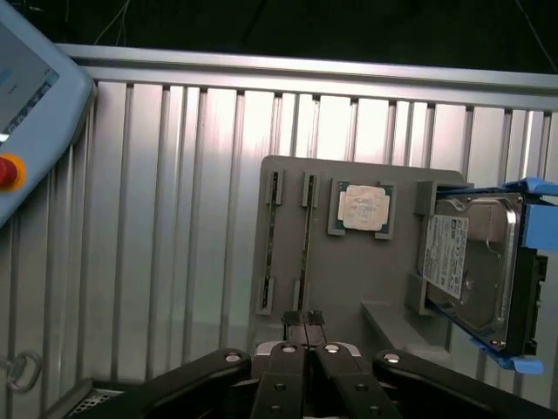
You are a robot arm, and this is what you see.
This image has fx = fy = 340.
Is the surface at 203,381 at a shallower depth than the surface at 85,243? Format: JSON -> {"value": true}
